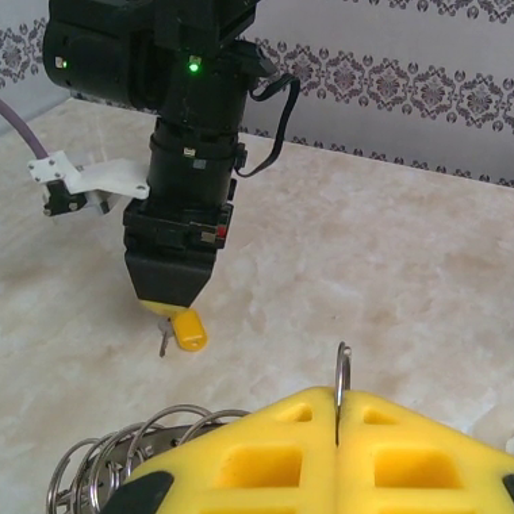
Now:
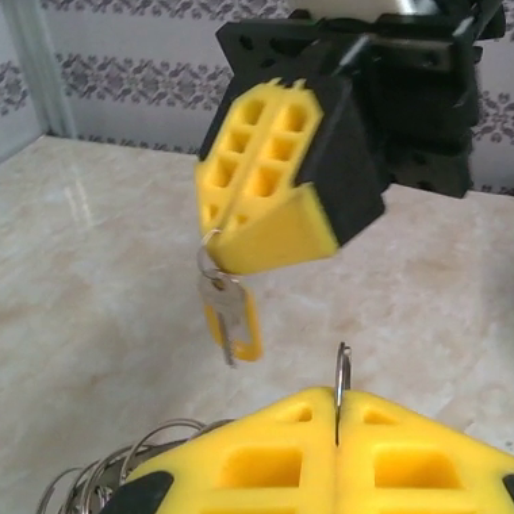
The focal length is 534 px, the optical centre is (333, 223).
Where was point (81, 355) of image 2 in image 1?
[97, 324]
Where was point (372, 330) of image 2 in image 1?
[408, 325]
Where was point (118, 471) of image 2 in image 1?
[126, 449]
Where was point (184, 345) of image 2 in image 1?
[206, 324]
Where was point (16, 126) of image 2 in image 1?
[45, 86]
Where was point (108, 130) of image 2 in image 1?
hidden
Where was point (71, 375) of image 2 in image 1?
[84, 345]
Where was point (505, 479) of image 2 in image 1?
on the gripper
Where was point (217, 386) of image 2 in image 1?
[239, 370]
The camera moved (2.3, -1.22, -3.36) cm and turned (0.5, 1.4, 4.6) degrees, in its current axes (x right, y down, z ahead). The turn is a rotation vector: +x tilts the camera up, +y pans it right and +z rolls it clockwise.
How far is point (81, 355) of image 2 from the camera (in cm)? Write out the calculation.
Match in image 1: (97, 324)
Lens distortion: small
Corrected for the turn = (97, 324) rotated by (-0.5, -1.4, -4.6) degrees = (90, 349)
Disparity in x = 90 - 81 = 9 px, too small to triangulate
Depth ≈ 45.1 cm
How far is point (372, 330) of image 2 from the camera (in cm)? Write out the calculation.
Match in image 1: (408, 325)
Lens distortion: small
Corrected for the turn = (408, 325) rotated by (-0.5, -1.4, -4.6) degrees = (403, 324)
Disparity in x = 403 - 372 = 31 px
Pixels from centre = 403 - 333 = 70 px
Depth = (focal length · move right - pixels from centre · move ahead) / disparity = (534 · 2.3 - 70 · (-3.36)) / 31 = (1228.2 - (-235.2)) / 31 = 1463.4 / 31 = 47.2 cm
